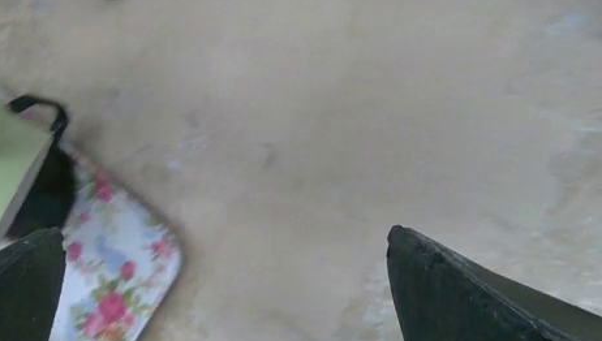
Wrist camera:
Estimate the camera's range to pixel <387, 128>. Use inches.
14.4
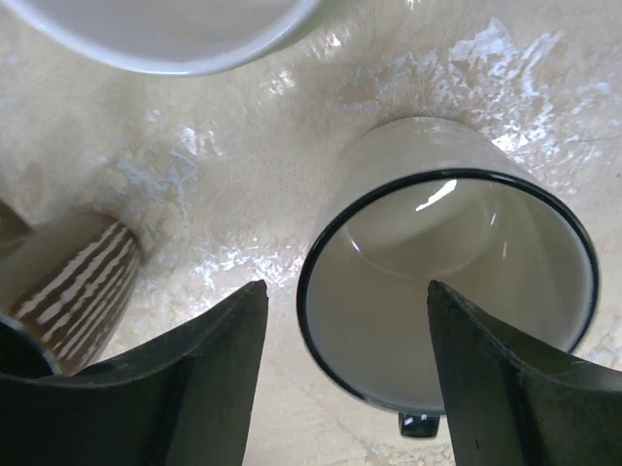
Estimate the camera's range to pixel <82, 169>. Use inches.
8.3
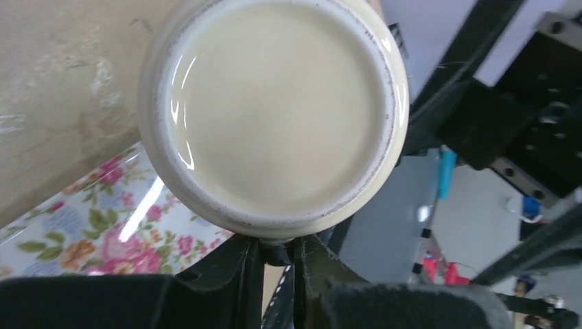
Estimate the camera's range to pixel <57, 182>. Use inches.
8.8
